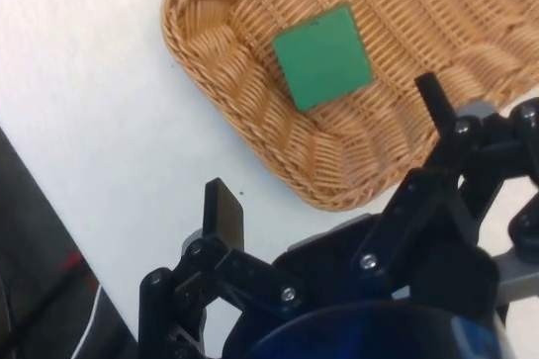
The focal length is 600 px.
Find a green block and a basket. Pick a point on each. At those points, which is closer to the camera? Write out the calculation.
Green block: pixel (321, 54), depth ≈ 37.6 cm
Basket: pixel (232, 66), depth ≈ 42.2 cm
Depths: 37.6 < 42.2
Answer: green block
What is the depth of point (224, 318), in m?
0.554
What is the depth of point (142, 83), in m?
0.478
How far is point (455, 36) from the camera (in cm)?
40.7
